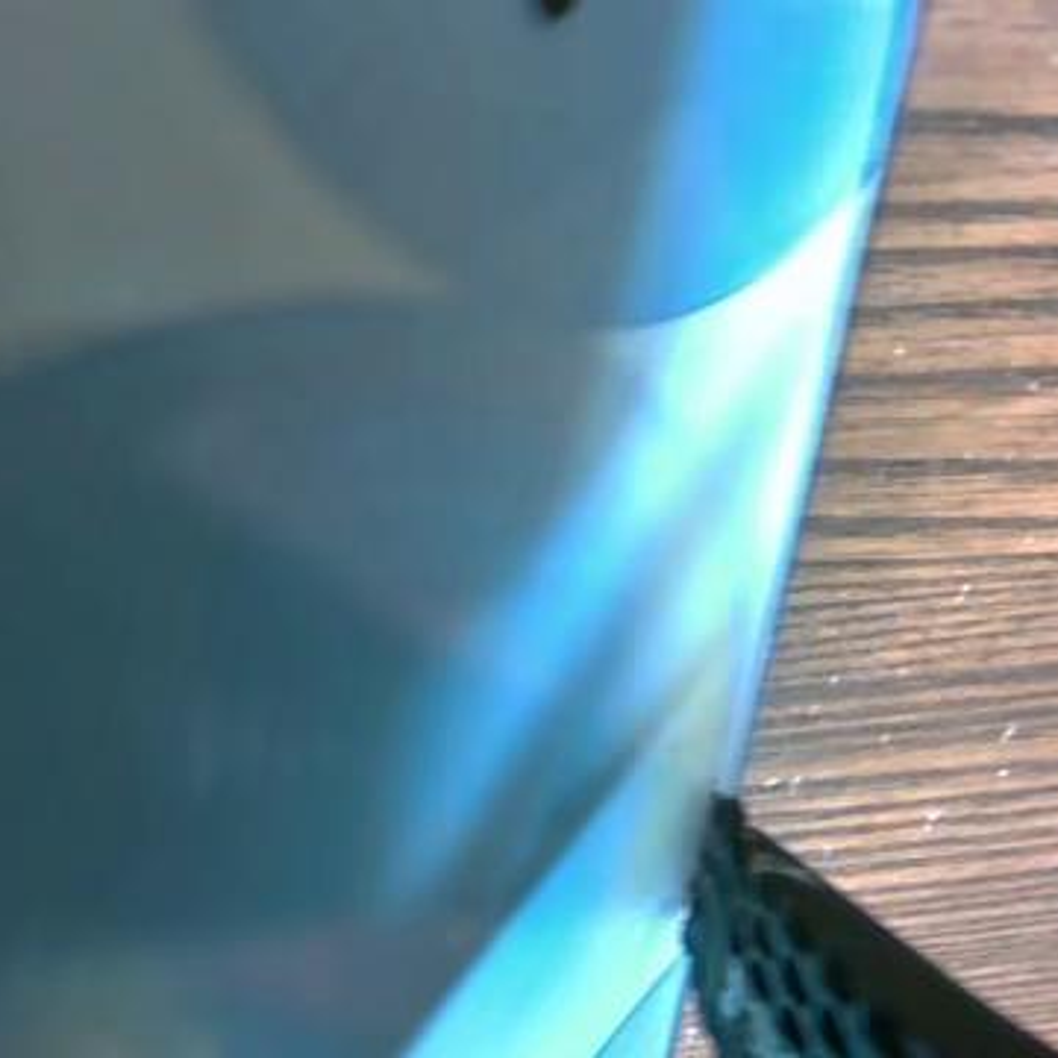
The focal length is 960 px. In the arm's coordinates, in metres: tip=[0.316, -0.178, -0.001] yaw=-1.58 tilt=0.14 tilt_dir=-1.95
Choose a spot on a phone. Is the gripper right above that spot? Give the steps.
Phone: at (168, 368)
Where the gripper would land: (434, 839)
Offset right in the image: about -0.020 m
Offset up in the image: about 0.051 m
Image right, in the arm's axes = (cos(yaw), sin(yaw)) = (cos(-1.58), sin(-1.58)) = (-0.009, -1.000)
Image up, in the arm's axes = (-sin(yaw), cos(yaw)) = (1.000, -0.009)
Move = offset right * image right + offset up * image up = -0.020 * (-0.009, -1.000) + 0.051 * (1.000, -0.009) = (0.051, 0.020) m
New position = tip + move = (0.316, -0.178) + (0.051, 0.020) = (0.367, -0.158) m
Distance to move = sqrt(0.051^2 + 0.020^2) = 0.055 m
Lined up (within 0.02 m)? 0.055 >= 0.02, so no
